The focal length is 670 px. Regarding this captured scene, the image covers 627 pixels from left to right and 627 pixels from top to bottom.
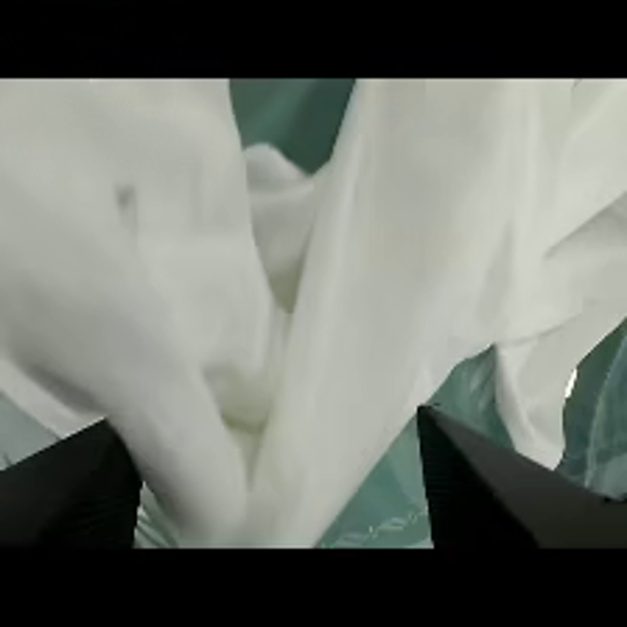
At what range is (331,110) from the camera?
244mm

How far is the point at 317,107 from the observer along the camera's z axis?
240 millimetres

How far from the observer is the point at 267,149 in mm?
230

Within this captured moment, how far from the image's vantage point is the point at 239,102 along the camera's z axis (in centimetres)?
21.9

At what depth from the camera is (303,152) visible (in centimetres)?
24.2

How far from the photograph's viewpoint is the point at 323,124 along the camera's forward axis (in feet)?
0.799

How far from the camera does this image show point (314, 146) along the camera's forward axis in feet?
0.800
